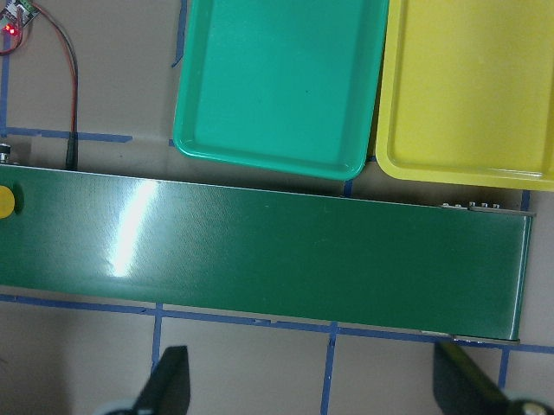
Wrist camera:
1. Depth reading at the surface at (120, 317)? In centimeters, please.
About 56.6 centimeters from the camera.
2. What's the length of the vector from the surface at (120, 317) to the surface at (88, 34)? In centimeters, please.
Roughly 39.6 centimeters in a straight line.
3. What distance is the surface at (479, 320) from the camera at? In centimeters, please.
It's roughly 47.7 centimeters from the lens.
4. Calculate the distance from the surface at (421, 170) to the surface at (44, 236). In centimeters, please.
47.5 centimeters or so.
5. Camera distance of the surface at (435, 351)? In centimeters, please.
Roughly 14.2 centimeters.
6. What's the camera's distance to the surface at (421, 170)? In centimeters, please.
51.3 centimeters or so.
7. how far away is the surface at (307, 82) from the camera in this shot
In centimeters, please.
Maybe 54.0 centimeters.
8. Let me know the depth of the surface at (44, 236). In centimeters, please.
Roughly 49.0 centimeters.
